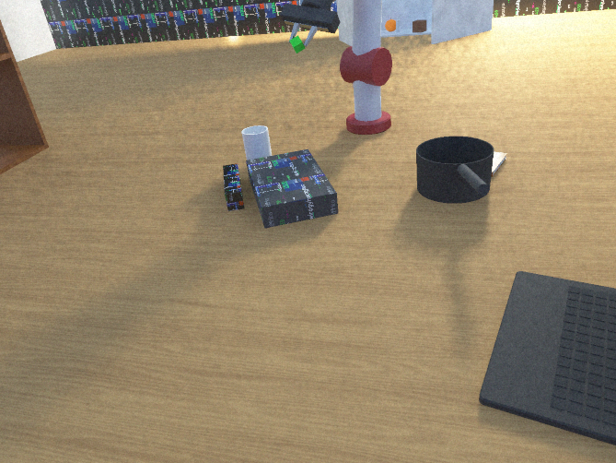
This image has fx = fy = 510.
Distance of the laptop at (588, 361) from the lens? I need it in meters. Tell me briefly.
I'd say 0.683 m.
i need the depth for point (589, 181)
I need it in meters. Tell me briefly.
Roughly 1.147 m.
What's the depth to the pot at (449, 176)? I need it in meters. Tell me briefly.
The pot at (449, 176) sits about 1.092 m away.
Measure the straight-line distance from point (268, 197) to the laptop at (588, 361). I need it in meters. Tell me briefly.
About 0.691 m.
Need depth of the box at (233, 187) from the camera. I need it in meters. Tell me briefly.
Looks like 1.208 m.
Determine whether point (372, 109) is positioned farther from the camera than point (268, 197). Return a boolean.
True
